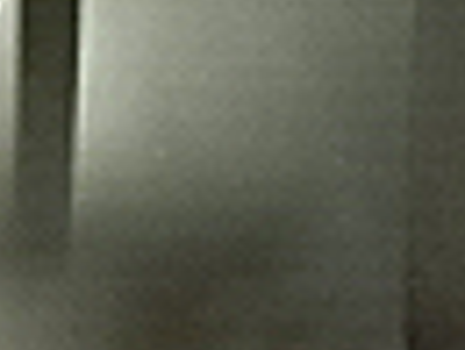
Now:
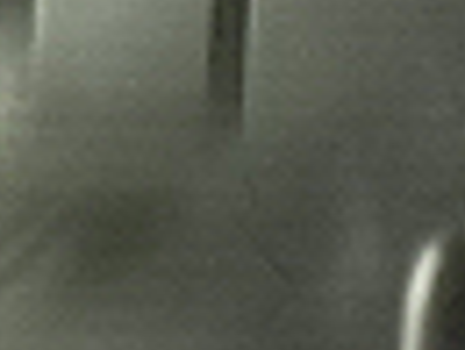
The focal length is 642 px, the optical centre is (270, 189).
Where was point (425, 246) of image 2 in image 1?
out of view
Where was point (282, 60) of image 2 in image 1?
[127, 162]
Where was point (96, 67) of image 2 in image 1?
out of view
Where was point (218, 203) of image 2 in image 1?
out of view
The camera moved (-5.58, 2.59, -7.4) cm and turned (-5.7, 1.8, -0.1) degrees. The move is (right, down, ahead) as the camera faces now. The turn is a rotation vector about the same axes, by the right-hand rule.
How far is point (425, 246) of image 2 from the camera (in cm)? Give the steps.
In image 1: out of view, so can't triangulate
Depth: about 30.5 cm
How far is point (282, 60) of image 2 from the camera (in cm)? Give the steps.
In image 1: (127, 162)
Lens distortion: small
Without the rotation = (127, 162) rotated by (5.7, -1.8, 0.1) degrees = (104, 97)
Disparity in x = 104 - 282 = -178 px
Pixels from centre = 104 - 270 = -166 px
Depth = (focal length * move right - pixels from centre * move ahead) / disparity = (642 * (-5.58) - (-166) * (-7.4)) / (-178) = (-3582.36 - 1228.4) / (-178) = -4810.76 / (-178) = 27.0 cm
